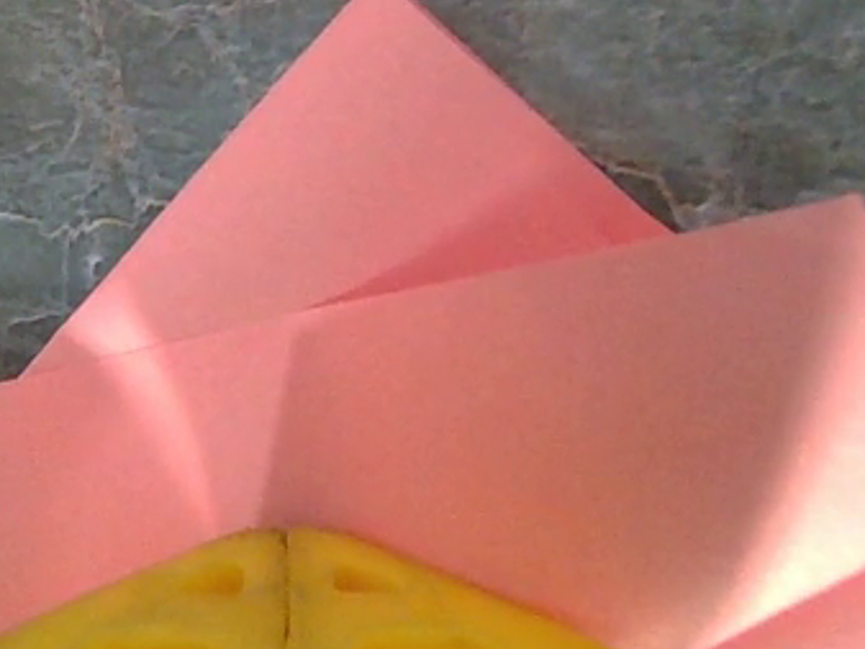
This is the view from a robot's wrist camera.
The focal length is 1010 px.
Operator: Under 2 cm from my fingertips to the paper at (x=686, y=442)?
Robot: No.
